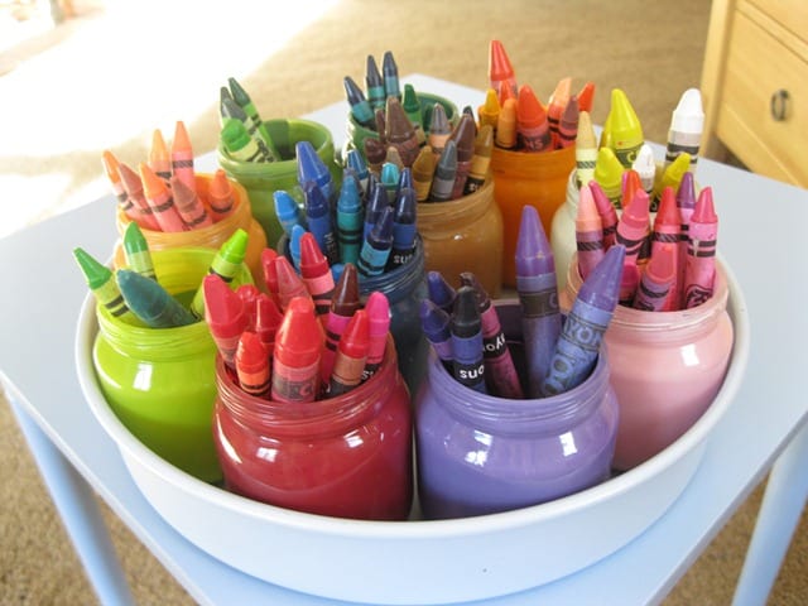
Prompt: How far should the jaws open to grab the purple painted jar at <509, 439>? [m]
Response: 0.066

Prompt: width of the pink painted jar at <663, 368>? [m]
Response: 0.062

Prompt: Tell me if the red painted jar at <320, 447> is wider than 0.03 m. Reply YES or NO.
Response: YES

